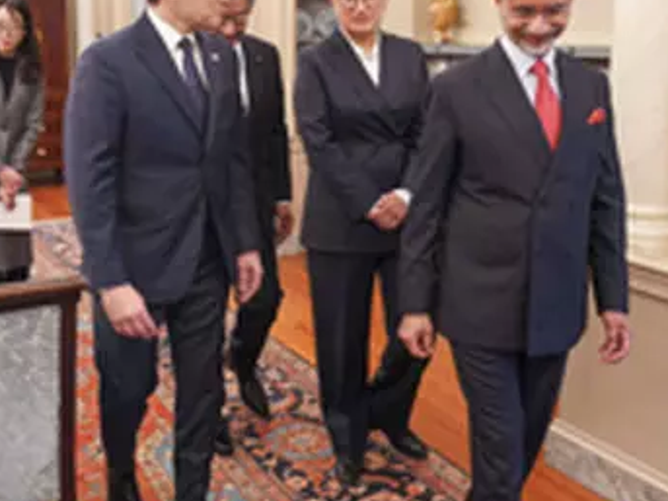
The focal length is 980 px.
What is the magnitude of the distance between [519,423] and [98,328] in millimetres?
1052

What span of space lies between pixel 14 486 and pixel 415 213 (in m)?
1.04

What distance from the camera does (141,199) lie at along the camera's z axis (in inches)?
90.1

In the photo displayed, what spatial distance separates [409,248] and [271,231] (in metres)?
1.25

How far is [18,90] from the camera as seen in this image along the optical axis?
3706 mm

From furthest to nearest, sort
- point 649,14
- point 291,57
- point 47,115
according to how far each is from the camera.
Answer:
1. point 47,115
2. point 291,57
3. point 649,14

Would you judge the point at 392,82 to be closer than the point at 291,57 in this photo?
Yes

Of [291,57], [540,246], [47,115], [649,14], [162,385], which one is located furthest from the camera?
[47,115]

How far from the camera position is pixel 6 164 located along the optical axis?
3742mm

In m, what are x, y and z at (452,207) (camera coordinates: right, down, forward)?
(0.26, -0.09, 2.16)

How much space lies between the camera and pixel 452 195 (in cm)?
216

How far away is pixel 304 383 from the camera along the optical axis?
3.99 metres

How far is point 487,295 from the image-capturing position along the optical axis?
210cm

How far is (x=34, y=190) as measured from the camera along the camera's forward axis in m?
9.12

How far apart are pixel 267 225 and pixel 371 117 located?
674 mm

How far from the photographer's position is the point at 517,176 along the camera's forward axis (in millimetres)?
2042

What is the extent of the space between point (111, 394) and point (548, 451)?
1498mm

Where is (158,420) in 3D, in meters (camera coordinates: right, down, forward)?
(-0.64, 0.62, 3.60)

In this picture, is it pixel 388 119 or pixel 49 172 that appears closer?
pixel 388 119

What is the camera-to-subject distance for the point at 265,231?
3.34 m

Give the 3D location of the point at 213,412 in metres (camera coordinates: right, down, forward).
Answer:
(-0.30, 0.41, 2.47)

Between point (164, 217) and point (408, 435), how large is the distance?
1.35m

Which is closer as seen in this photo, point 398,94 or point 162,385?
point 398,94
